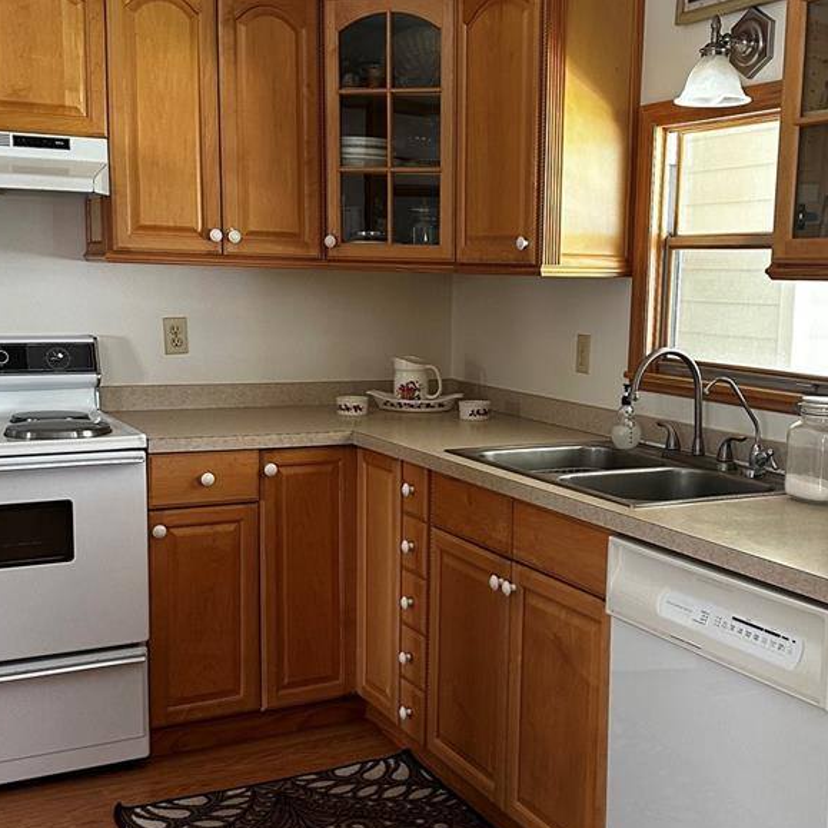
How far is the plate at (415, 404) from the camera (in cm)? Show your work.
Endpoints: (371, 401), (458, 403)
Physical size ~ 29.2 cm
Size in pixels = sqrt((458 - 371)**2 + (403 - 401)**2) = 87 px
Focal length ~ 1190 px
Depth = focal length * physical size / size in pixels = 1190 * 29.2 / 87 = 399.4 cm
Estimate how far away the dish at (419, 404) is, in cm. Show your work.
Endpoints: (366, 395), (460, 397)
Physical size ~ 31.4 cm
Size in pixels = sqrt((460 - 366)**2 + (397 - 395)**2) = 94 px
Depth = focal length * physical size / size in pixels = 1190 * 31.4 / 94 = 397.5 cm
